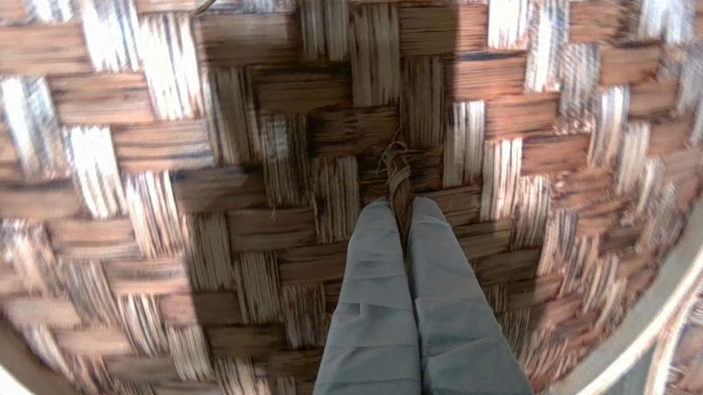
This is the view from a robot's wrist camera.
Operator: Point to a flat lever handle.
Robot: I can't answer that: there isn't a flat lever handle in the photo.
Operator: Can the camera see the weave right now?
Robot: yes
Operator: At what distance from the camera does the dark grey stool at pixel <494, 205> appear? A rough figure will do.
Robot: I don't see any dark grey stool in this image.
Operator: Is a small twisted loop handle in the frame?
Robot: yes
